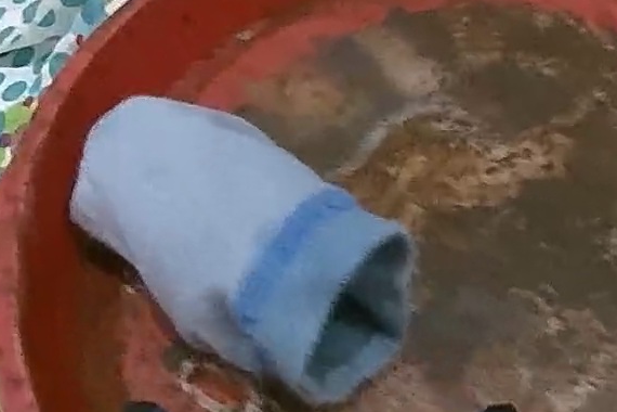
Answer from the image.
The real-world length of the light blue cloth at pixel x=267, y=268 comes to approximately ten centimetres.
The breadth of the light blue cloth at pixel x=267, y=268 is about five centimetres.
